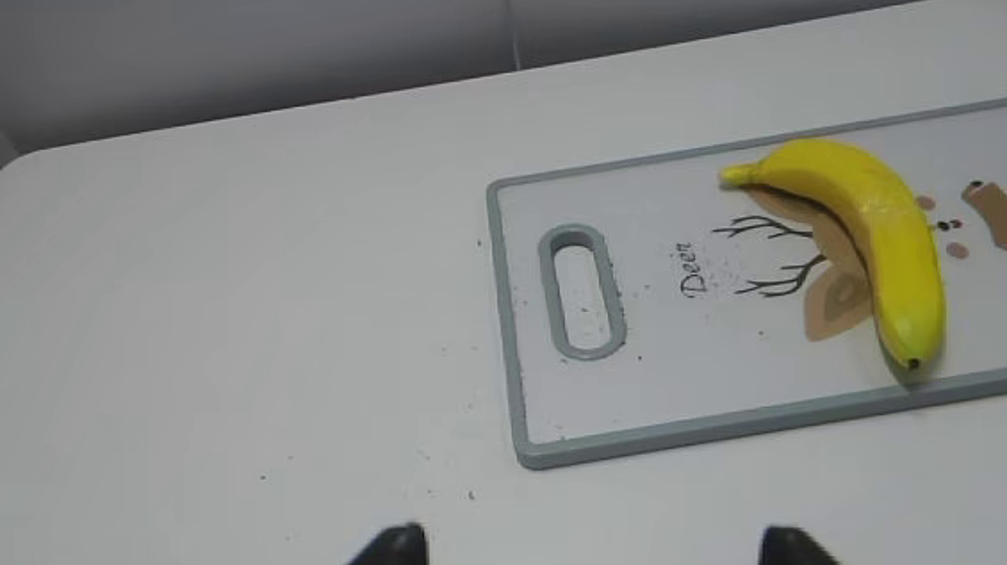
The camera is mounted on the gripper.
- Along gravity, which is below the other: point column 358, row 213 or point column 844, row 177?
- point column 358, row 213
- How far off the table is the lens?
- 14 in
